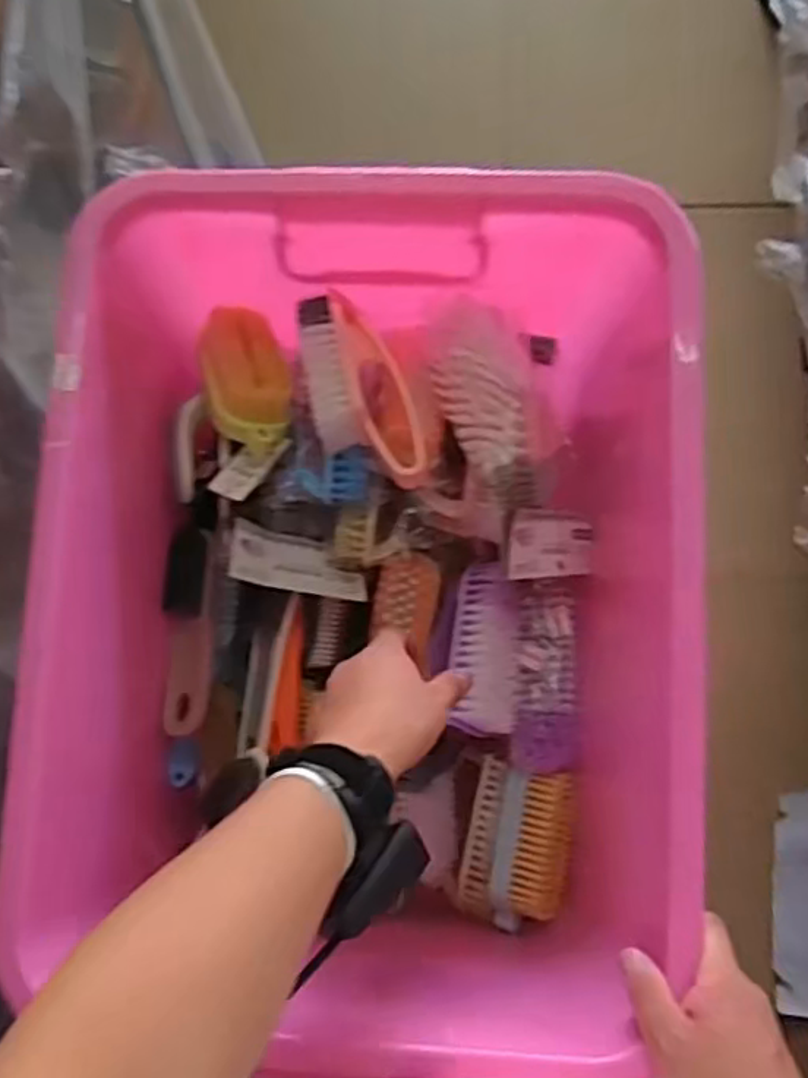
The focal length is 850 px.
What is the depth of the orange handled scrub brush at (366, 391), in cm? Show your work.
Edge pixels: (317, 295), (404, 488)
Real size parallel to the image plane: about 15.0 cm
Size in pixels = sqrt((404 - 317)^2 + (488 - 295)^2) = 212 px
Depth = focal length * real size / size in pixels = 850 * 15.0 / 212 = 60.1 cm
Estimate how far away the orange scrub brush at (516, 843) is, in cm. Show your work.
Edge pixels: (528, 773), (502, 929)
Real size parallel to the image plane: about 12.5 cm
Size in pixels = sqrt((528 - 502)^2 + (929 - 773)^2) = 158 px
Depth = focal length * real size / size in pixels = 850 * 12.5 / 158 = 67.2 cm
